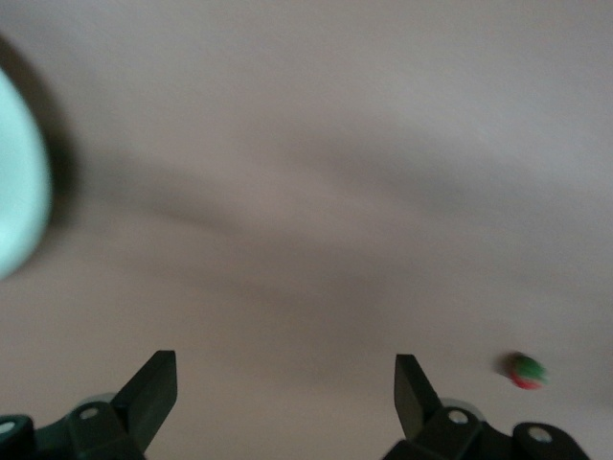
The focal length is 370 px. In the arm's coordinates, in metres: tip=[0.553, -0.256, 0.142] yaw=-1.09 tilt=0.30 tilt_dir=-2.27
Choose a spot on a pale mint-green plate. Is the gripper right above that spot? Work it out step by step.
Pale mint-green plate: pixel (24, 165)
Spot straight below the gripper: (274, 246)
Error right in the picture ≈ -0.162 m
Error up in the picture ≈ 0.077 m
Picture right, in the arm's axes = (cos(yaw), sin(yaw)) = (cos(-1.09), sin(-1.09)) = (0.462, -0.887)
Picture up, in the arm's axes = (-sin(yaw), cos(yaw)) = (0.887, 0.462)
Move = error right · picture right + error up · picture up = -0.162 · (0.462, -0.887) + 0.077 · (0.887, 0.462) = (-0.007, 0.179) m
Target = tip + move = (0.553, -0.256) + (-0.007, 0.179) = (0.546, -0.077) m
Distance to move = √((-0.007)² + 0.179²) = 0.179 m
Lined up (within 0.02 m)? 0.179 ≥ 0.02, so no
